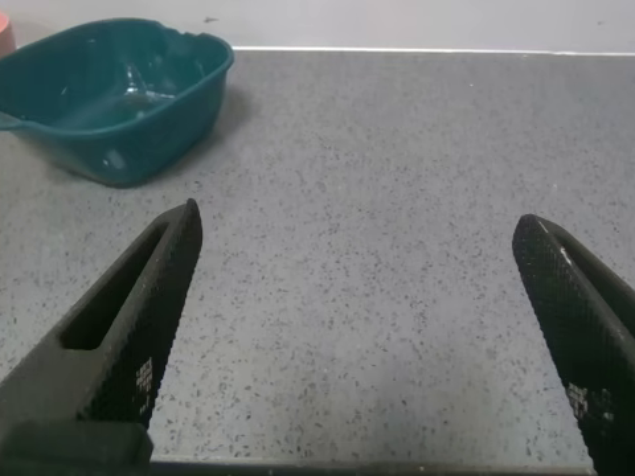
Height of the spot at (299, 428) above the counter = 0.0 centimeters
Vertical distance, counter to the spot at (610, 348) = 17.6 centimeters
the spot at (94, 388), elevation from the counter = 18.4 centimeters
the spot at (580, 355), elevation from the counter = 16.7 centimeters
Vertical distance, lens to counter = 24.8 centimeters
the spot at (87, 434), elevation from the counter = 18.6 centimeters
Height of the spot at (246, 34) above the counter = 2.3 centimeters
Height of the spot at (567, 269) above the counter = 17.4 centimeters
